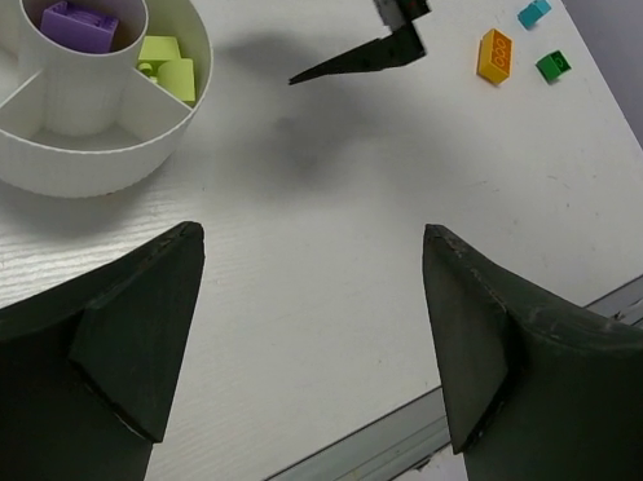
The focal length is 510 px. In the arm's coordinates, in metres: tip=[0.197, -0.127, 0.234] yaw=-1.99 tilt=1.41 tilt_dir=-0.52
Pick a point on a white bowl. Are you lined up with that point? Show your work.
White bowl: pixel (16, 98)
Going straight down, the gripper lands at: (148, 348)
Gap right in the image ≈ -0.101 m
Gap up in the image ≈ 0.099 m
Image right, in the arm's axes = (cos(yaw), sin(yaw)) = (cos(-1.99), sin(-1.99)) = (-0.407, -0.913)
Image up, in the arm's axes = (-sin(yaw), cos(yaw)) = (0.913, -0.407)
Move = gap right * image right + gap up * image up = -0.101 * (-0.407, -0.913) + 0.099 * (0.913, -0.407) = (0.131, 0.052) m
Goal = tip + move = (0.197, -0.127) + (0.131, 0.052) = (0.328, -0.075) m
Length of the move = sqrt(0.131^2 + 0.052^2) = 0.141 m
Lined up (within 0.02 m)? 0.141 >= 0.02, so no
